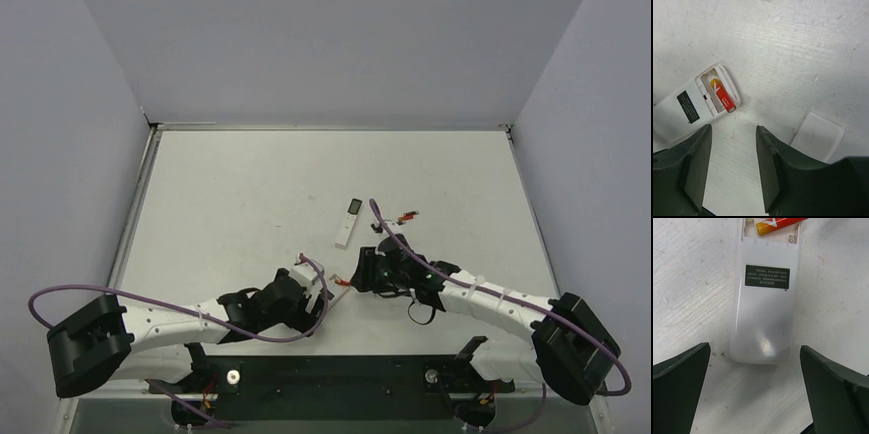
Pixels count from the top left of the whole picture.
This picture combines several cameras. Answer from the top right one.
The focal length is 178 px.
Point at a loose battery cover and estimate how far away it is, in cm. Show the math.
Location: (818, 135)
Opposite edges: (799, 128), (836, 147)
Size in pixels = √((836 - 799)² + (147 - 128)²) = 42 px
Real size ≈ 3.7 cm
Distance = focal length · real size / size in pixels = 178 · 3.7 / 42 = 15.7 cm
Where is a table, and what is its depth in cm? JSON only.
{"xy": [795, 44], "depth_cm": 16.2}
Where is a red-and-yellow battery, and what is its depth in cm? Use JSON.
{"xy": [722, 95], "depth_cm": 18.4}
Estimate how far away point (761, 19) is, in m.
0.171
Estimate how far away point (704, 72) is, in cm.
19.5
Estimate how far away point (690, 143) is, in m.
0.100
